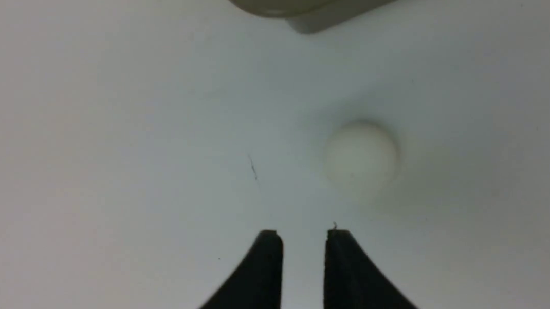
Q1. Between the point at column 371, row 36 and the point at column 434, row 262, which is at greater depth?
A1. the point at column 371, row 36

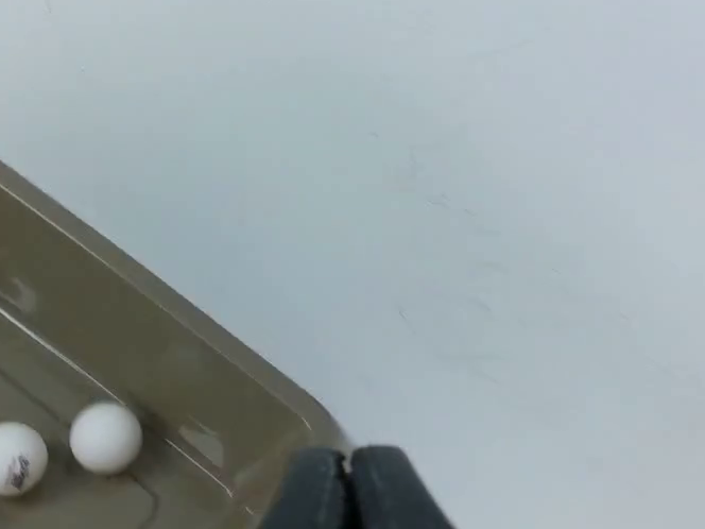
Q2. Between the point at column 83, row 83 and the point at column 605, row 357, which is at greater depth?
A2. the point at column 83, row 83

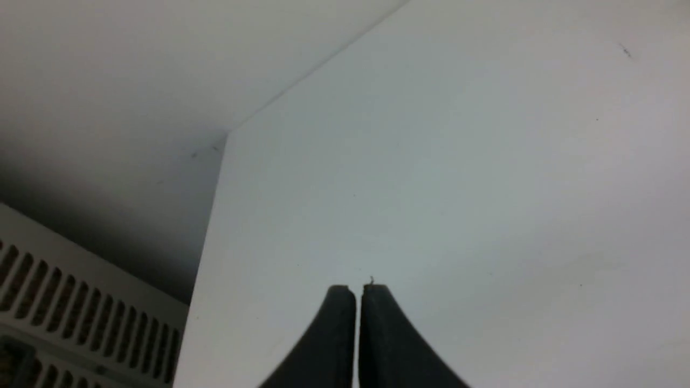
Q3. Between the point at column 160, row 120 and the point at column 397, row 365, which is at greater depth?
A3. the point at column 160, row 120

